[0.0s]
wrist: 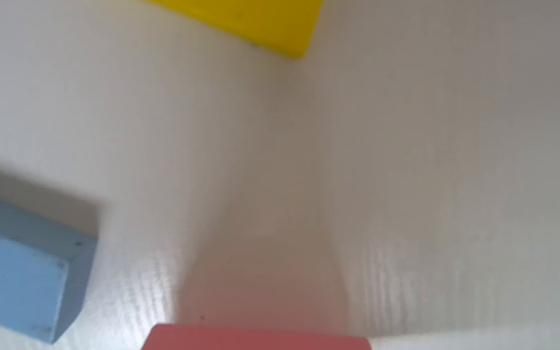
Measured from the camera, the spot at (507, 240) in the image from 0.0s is 105 millimeters away.
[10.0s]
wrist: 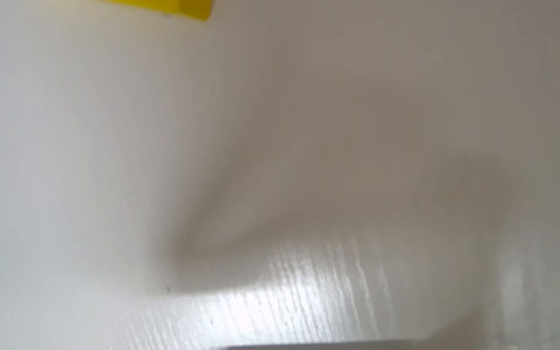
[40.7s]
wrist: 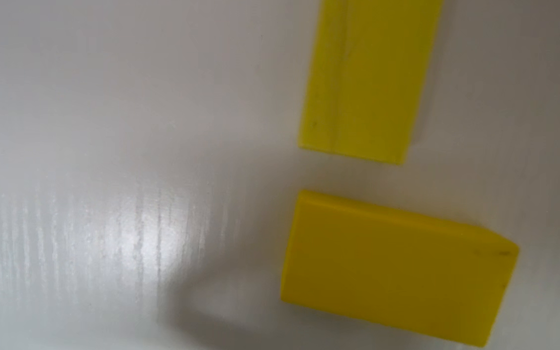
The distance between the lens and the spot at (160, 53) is 100 millimeters.
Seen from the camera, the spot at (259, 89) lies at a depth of 102 millimeters.
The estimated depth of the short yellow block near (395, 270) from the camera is 98 millimeters.
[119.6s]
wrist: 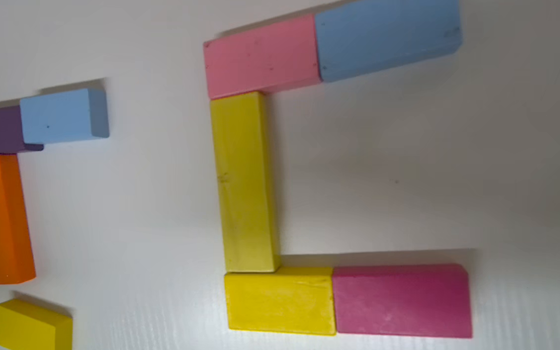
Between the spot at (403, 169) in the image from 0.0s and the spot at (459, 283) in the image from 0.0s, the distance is 40 millimeters.
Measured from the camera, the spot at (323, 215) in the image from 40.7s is 95 millimeters away.
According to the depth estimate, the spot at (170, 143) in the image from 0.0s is 92 millimeters from the camera.
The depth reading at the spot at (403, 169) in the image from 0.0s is 99 millimeters.
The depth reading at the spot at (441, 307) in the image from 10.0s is 91 millimeters.
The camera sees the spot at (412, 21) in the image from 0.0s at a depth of 93 millimeters.
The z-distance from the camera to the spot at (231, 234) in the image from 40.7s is 110 millimeters.
